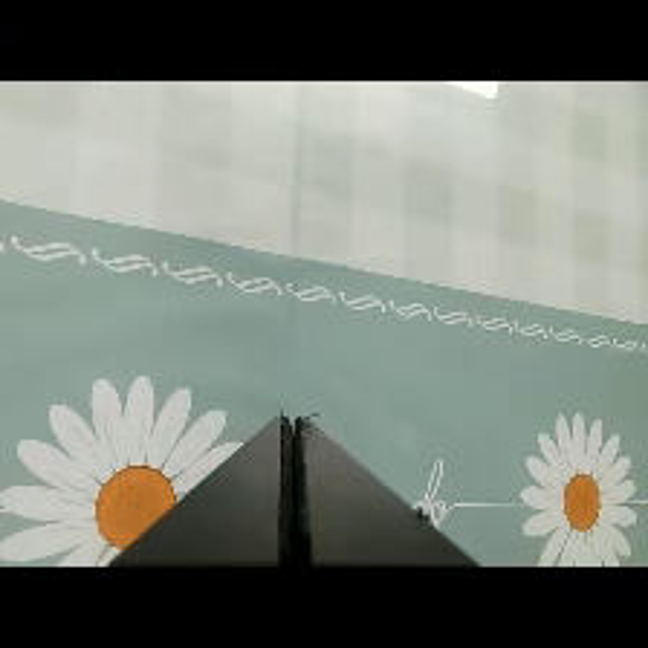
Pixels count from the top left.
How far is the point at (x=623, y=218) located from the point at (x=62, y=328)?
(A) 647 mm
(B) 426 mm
(B)
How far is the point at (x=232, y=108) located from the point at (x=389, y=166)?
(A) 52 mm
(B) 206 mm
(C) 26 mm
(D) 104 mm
(D)
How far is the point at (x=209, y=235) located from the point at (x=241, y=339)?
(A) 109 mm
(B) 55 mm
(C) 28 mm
(B)
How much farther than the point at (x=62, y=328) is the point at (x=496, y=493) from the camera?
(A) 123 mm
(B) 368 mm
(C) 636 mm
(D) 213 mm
(A)
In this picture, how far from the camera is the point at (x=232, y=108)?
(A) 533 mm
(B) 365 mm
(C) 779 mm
(B)
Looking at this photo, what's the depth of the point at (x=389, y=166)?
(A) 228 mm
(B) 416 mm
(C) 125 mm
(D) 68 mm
(B)
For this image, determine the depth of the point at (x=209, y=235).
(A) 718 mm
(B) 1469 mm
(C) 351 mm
(C)
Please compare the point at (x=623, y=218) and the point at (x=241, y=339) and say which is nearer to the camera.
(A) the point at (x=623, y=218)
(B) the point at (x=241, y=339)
(B)
